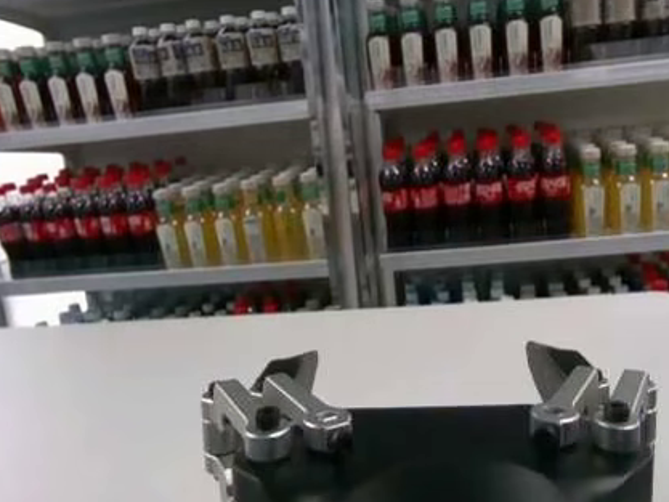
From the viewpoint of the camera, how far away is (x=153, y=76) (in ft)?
4.205

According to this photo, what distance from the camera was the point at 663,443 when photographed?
13.12 inches

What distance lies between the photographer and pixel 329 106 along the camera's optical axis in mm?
1042

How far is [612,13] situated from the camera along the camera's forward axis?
1001 millimetres

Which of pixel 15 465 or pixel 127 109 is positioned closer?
pixel 15 465

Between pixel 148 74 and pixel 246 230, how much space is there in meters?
0.425

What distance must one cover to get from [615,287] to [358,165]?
65.5cm

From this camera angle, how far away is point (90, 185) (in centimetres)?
139.2

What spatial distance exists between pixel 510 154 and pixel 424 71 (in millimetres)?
264

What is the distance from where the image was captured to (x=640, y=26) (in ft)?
3.294

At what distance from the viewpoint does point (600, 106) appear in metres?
1.302

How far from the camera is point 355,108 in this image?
1146 millimetres

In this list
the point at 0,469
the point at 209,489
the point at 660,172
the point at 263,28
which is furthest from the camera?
the point at 263,28

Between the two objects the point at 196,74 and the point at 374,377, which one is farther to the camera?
the point at 196,74

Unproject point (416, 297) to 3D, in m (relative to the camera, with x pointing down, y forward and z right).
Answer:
(0.117, 1.309, 0.209)

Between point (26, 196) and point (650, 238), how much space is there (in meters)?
1.473

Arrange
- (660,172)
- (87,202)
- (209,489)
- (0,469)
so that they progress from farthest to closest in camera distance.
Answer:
1. (87,202)
2. (660,172)
3. (0,469)
4. (209,489)

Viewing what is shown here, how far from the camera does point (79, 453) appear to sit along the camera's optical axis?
0.456 metres

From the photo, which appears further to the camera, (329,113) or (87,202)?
(87,202)

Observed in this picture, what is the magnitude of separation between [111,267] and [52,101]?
421mm

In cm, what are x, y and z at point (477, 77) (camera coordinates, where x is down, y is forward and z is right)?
(-37.5, 109.8, 31.0)

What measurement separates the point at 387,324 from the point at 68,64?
3.654 ft

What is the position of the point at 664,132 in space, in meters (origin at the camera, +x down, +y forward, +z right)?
(-0.276, 1.114, 0.767)
